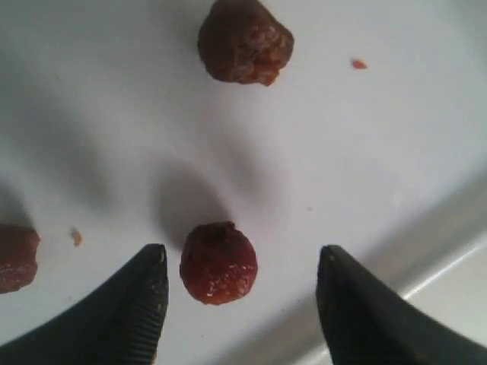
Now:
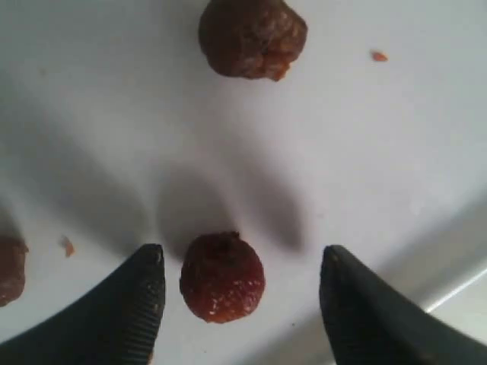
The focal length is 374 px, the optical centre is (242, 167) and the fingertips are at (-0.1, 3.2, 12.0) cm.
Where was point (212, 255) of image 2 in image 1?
[210, 243]
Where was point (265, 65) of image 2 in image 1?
[256, 71]
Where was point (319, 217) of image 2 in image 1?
[307, 209]
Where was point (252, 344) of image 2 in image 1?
[246, 327]
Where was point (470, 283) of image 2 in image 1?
[446, 269]
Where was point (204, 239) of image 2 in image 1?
[202, 229]
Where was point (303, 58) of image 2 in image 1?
[291, 65]
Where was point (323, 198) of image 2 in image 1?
[310, 192]
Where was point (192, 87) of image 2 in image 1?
[191, 91]
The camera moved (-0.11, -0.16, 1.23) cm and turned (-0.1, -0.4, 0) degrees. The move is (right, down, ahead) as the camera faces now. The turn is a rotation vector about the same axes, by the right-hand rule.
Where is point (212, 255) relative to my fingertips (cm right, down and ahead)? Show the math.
Match in image 1: (210, 243)
Lens distortion: small
Corrected for the turn = (210, 243) rotated by (0.1, 0.4, 0) degrees = (213, 242)
Parallax in y = 242 - 255 = -13 px
Pixels from centre = 242 - 167 = 75 px
Depth = (focal length × move down - pixels from centre × move ahead) / parallax = (374 × (-0.16) - 75 × 1.23) / (-13) = (-59.84 - 92.25) / (-13) = -152.09 / (-13) = 11.7 cm
Right of the camera = (x - centre x) × depth / focal length = (212 - 242) × 11.7 / 374 = -0.9 cm
Down from the camera = (y - centre y) × depth / focal length = (255 - 167) × 11.7 / 374 = 2.8 cm
Offset = (right, down, depth) - fingertips = (-0.9, 2.8, 11.7) - (-0.1, 3.2, 12.0) = (-0.8, -0.4, -0.3) cm
Would closing now pinch that exact spot? yes
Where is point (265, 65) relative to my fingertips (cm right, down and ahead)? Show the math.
Match in image 1: (256, 71)
Lens distortion: small
Corrected for the turn = (256, 71) rotated by (0.1, 0.4, 0) degrees = (259, 70)
Parallax in x = 259 - 265 = -6 px, too small to triangulate
Estimated depth ≈ 10.1 cm
Right of the camera = (x - centre x) × depth / focal length = (265 - 242) × 10.1 / 374 = 0.6 cm
Down from the camera = (y - centre y) × depth / focal length = (65 - 167) × 10.1 / 374 = -2.8 cm
Offset = (right, down, depth) - fingertips = (0.6, -2.8, 10.1) - (-0.1, 3.2, 12.0) = (0.7, -6.0, -1.9) cm
Would closing now pinch that exact spot? no
